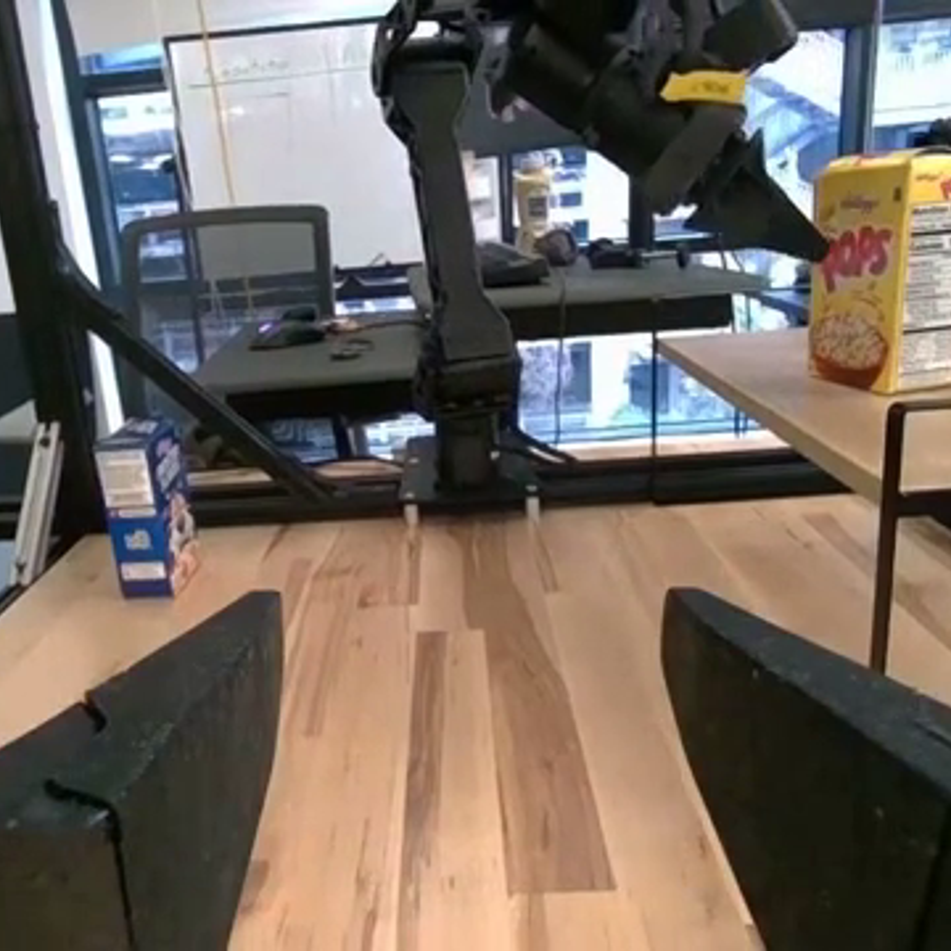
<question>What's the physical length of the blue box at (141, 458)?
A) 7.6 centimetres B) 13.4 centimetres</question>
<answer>B</answer>
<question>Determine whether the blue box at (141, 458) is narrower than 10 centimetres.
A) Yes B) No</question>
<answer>A</answer>
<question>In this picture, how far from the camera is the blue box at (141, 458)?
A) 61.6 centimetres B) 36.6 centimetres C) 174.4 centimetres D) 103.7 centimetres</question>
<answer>A</answer>
